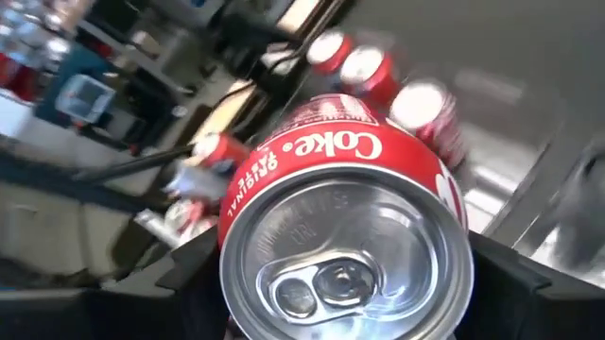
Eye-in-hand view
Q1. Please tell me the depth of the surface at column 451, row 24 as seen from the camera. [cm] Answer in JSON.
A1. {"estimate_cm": 51}

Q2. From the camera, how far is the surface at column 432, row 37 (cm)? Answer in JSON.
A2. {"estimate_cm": 52}

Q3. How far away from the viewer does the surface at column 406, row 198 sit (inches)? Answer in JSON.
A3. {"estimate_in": 3}

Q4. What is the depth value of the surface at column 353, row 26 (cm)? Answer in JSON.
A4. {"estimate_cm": 64}

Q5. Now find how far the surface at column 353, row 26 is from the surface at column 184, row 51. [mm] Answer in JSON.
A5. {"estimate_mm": 2725}

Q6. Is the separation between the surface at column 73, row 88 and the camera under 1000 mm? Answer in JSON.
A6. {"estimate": false}

